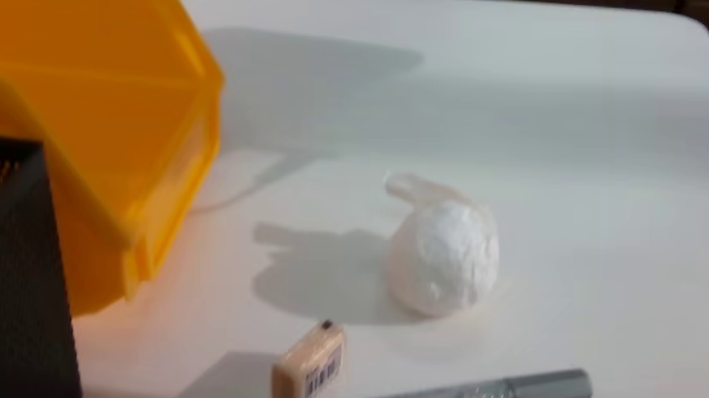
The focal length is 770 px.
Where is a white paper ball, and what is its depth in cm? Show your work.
Position in the image: (443, 257)
Edges: (387, 245), (499, 247)
Size in pixels = √((499 - 387)² + (247 - 245)²) = 112 px
Physical size ≈ 4.9 cm
Depth = focal length · physical size / size in pixels = 770 · 4.9 / 112 = 33.7 cm
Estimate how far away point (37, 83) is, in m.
0.389
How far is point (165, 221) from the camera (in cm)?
33.1
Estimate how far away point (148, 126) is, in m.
0.380
